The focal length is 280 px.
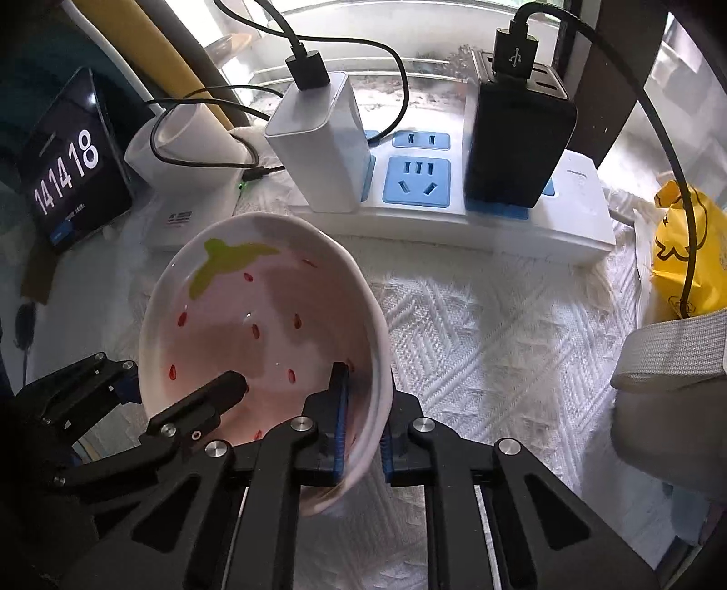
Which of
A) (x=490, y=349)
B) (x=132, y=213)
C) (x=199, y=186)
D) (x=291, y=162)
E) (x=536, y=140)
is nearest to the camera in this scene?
(x=536, y=140)

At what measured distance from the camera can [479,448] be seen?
71mm

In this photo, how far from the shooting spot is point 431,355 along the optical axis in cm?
13.3

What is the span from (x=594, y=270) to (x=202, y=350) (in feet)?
0.747

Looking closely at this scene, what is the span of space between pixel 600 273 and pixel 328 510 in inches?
8.14

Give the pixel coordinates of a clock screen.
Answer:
[73,168]

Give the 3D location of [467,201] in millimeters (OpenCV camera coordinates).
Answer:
(53, -47, 125)

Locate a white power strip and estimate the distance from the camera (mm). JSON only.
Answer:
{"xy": [455, 218], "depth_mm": 125}

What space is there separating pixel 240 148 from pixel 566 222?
0.226 meters

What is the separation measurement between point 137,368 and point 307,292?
101 mm

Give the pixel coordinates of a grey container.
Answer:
[673,386]

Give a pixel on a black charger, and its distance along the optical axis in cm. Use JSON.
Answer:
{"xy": [518, 145], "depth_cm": 8.1}

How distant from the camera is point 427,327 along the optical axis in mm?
137

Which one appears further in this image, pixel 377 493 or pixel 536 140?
pixel 377 493

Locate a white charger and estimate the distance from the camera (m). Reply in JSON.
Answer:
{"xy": [318, 145], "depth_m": 0.095}

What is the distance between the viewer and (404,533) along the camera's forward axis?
0.352 feet

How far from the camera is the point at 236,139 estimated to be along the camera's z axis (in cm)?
19.8

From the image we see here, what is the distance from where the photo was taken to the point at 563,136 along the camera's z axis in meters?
0.068

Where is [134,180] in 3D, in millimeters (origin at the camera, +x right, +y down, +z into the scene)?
(-220, -114, 190)

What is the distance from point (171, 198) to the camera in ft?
0.598

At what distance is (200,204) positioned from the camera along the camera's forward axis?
0.180 m

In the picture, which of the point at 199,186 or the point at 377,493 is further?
the point at 199,186

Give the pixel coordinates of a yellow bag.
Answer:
(682, 254)
